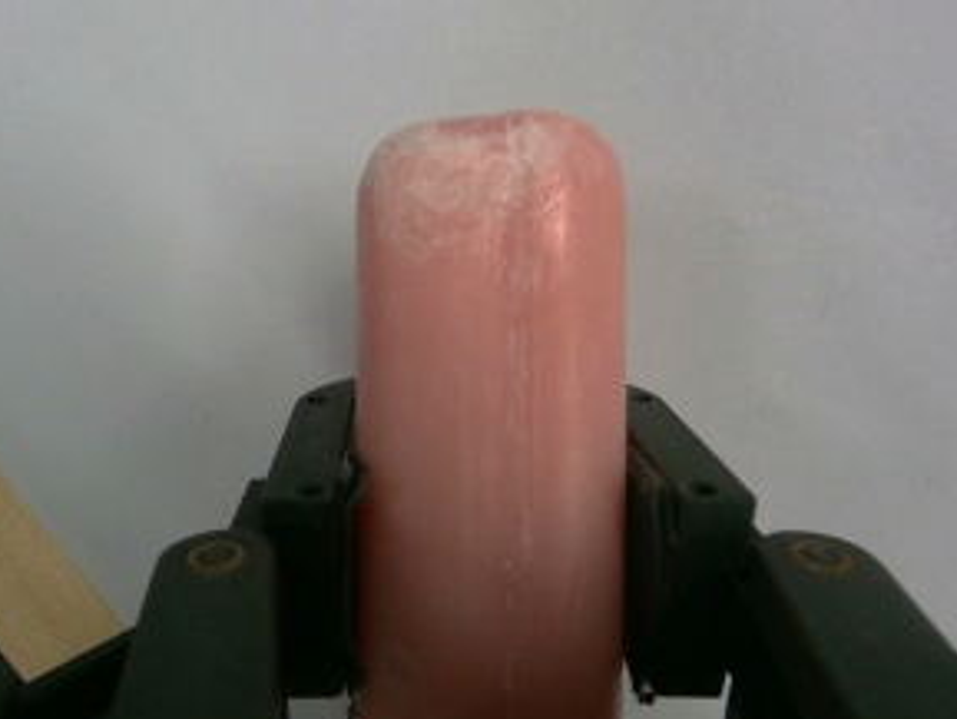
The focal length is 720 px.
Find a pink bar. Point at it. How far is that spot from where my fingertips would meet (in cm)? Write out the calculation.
Where the fingertips would meet: at (469, 439), depth ≈ 11.2 cm
Pink bar: at (488, 389), depth ≈ 7.3 cm
Forward = object depth − fingertip depth = 7.3 − 11.2 = -3.9 cm
Right of the fingertips ≈ -0.1 cm
Down from the fingertips ≈ -0.7 cm
Distance = √(forward² + right² + down²) = √((-3.9)² + (-0.1)² + (-0.7)²) = 4.0 cm
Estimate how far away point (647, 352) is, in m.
0.13
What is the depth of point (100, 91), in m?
0.13
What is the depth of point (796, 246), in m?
0.13
